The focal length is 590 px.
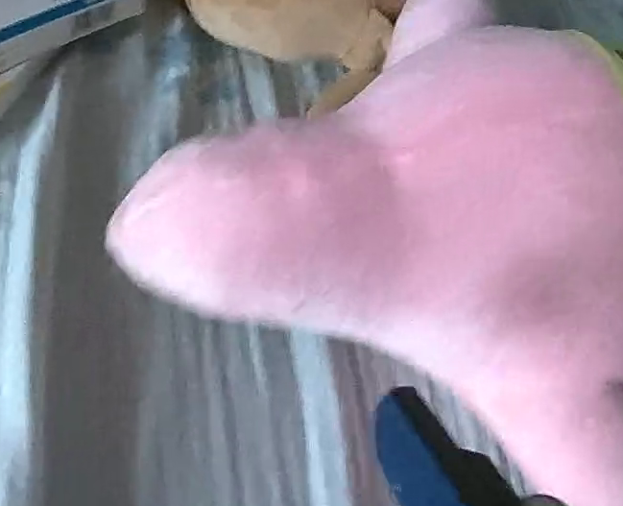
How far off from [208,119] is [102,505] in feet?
0.568

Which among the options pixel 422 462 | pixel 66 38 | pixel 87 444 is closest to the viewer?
pixel 422 462

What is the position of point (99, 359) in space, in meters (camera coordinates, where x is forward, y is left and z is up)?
(0.192, 0.072, -0.037)

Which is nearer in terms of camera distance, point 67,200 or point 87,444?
point 87,444

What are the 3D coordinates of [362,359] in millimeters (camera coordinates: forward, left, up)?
(221, -20, -40)

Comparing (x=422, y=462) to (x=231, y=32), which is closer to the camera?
(x=422, y=462)

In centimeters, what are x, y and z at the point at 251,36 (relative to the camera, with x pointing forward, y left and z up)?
(27.9, 2.7, 10.7)

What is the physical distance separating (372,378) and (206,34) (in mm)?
197

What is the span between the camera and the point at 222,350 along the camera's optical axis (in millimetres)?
207

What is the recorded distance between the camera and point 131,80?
265mm

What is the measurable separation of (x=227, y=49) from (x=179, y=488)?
217mm

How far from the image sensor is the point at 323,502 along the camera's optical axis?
0.188 meters

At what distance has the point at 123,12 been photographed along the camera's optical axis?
0.883 ft

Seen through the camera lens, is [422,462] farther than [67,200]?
No

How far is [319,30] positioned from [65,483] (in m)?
0.222

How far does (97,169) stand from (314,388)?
125 millimetres

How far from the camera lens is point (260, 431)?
0.642 ft

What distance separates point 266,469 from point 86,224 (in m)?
0.115

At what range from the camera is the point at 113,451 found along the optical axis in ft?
0.581

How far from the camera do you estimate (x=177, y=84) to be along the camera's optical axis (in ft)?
0.890

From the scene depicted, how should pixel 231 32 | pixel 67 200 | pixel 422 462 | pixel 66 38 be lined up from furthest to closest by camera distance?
pixel 231 32, pixel 66 38, pixel 67 200, pixel 422 462

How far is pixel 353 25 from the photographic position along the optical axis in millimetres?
264

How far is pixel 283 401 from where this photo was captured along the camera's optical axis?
8.00 inches
